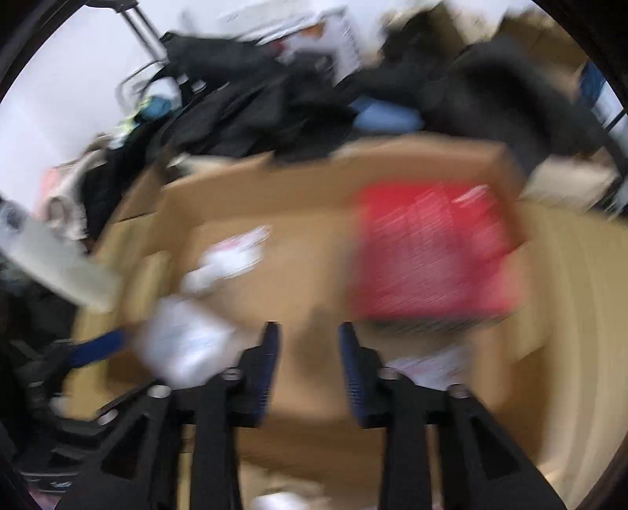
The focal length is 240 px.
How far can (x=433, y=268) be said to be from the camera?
0.130m

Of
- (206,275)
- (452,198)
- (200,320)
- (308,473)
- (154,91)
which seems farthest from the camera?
(154,91)

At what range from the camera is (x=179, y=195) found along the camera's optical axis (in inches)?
8.12

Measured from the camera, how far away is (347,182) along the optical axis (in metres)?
0.179

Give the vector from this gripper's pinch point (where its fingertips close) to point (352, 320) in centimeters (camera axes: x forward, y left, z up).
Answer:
(3.5, -2.8, -0.2)

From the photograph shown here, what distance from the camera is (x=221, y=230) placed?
24.5 cm

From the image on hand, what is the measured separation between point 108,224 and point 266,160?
1.378 feet

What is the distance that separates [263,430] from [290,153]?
27.8cm

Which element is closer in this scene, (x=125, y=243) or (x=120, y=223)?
(x=125, y=243)

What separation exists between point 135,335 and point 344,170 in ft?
0.744

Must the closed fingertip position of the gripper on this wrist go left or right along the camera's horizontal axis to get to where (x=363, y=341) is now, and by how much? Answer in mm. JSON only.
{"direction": "right", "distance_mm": 35}

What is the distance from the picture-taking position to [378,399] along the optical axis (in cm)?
6.2

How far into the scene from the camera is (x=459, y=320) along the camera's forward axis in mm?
121

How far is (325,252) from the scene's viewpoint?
197mm

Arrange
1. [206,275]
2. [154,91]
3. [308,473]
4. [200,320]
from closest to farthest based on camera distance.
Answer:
[308,473], [200,320], [206,275], [154,91]

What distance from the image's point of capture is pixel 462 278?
121mm

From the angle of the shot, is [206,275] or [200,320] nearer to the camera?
[200,320]

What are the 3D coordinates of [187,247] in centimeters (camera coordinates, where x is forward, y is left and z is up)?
(24.1, 13.5, 2.1)

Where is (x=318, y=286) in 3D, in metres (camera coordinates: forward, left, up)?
(0.185, -0.006, -0.016)

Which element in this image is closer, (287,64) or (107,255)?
(107,255)

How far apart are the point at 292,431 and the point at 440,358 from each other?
112mm

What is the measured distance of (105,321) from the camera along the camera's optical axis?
24.6 cm

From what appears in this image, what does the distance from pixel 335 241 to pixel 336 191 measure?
4.1 centimetres

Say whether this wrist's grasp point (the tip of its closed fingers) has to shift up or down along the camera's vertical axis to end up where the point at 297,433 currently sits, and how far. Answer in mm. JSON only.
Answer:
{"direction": "down", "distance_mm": 78}

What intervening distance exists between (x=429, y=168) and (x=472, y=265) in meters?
0.078

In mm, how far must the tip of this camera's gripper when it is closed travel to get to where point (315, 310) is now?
47

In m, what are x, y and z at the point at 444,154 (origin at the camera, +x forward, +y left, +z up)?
(0.141, -0.096, 0.080)
